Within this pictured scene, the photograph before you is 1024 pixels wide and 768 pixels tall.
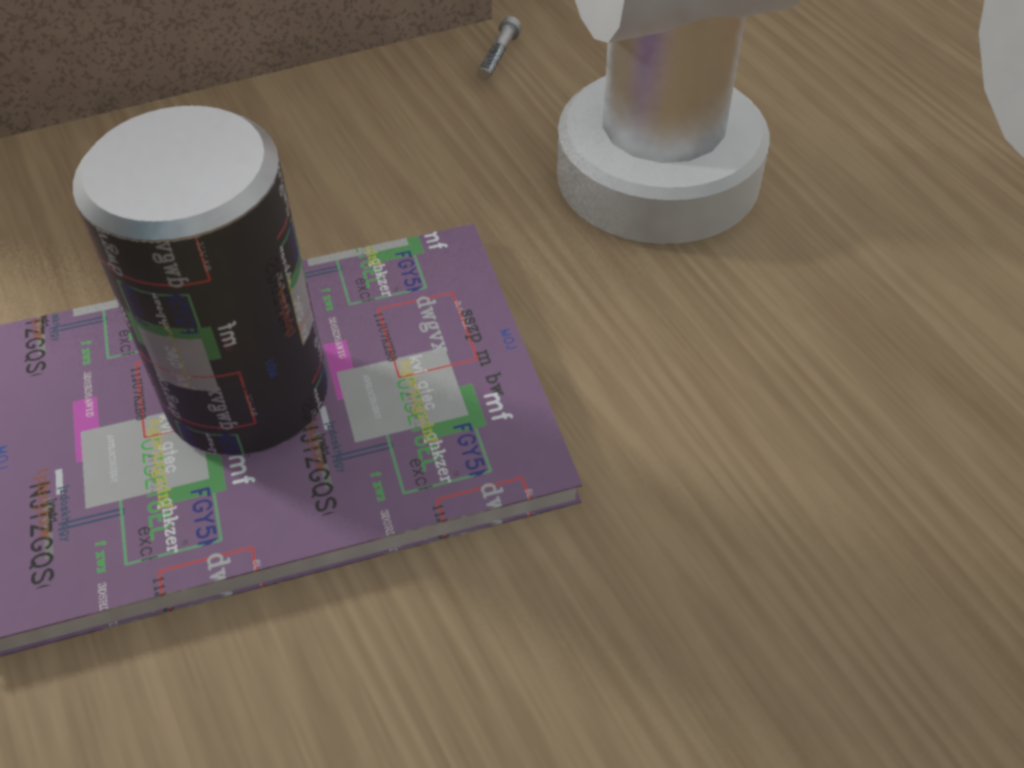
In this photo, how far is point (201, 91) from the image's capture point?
60.0 centimetres

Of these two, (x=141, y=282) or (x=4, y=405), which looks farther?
(x=4, y=405)

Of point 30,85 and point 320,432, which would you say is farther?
point 30,85

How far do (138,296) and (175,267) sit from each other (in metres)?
0.023

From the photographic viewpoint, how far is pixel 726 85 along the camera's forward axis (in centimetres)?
48.3

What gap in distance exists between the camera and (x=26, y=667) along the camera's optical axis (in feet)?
1.262

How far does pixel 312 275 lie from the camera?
0.490 metres

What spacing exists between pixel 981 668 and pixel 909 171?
0.886 ft

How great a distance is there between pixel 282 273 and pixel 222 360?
3.8 centimetres

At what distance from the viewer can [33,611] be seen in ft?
1.262

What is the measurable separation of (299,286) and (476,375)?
9.3 centimetres

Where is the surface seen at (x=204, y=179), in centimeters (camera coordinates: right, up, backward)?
(-9.8, 6.5, -34.5)

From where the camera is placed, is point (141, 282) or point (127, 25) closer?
point (141, 282)

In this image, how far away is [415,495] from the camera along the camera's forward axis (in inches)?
16.29

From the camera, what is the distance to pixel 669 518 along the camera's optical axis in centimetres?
42.1

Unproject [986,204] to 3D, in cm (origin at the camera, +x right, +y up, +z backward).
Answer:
(23.3, 8.8, -53.3)

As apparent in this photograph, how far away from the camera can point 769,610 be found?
0.396 metres
